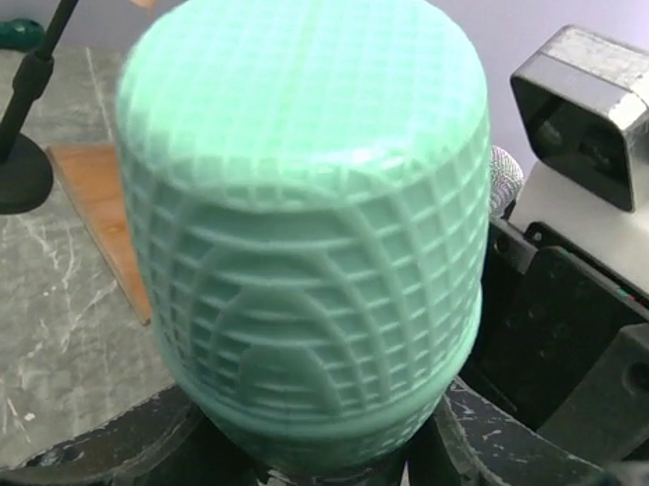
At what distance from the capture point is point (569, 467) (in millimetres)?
70

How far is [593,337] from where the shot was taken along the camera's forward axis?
0.168 metres

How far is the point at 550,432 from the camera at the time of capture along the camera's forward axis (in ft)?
0.531

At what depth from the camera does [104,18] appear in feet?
2.625

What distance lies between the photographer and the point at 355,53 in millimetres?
65

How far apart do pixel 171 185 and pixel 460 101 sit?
0.030 metres

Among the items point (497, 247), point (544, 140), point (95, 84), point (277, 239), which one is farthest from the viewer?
point (95, 84)

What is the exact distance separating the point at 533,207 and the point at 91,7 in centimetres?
73.6

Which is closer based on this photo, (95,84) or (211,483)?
(211,483)

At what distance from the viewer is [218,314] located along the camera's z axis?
67mm

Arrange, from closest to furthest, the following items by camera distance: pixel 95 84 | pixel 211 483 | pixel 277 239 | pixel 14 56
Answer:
1. pixel 277 239
2. pixel 211 483
3. pixel 14 56
4. pixel 95 84

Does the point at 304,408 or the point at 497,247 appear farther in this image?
the point at 497,247

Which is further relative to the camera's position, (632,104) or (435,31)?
(632,104)

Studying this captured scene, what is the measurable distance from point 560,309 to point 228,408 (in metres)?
0.128

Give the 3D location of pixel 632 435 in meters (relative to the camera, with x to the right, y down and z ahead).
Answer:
(0.079, 0.049, 0.147)

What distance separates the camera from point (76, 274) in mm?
598

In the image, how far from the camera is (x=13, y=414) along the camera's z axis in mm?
485

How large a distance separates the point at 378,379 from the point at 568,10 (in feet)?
2.746

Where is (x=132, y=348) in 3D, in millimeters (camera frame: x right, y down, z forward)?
(-183, 102, 585)

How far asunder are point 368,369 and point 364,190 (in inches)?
0.98

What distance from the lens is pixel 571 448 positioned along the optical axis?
6.18 inches

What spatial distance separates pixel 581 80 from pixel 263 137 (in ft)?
0.430

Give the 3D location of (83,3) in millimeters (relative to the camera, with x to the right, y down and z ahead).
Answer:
(-292, -291, 766)
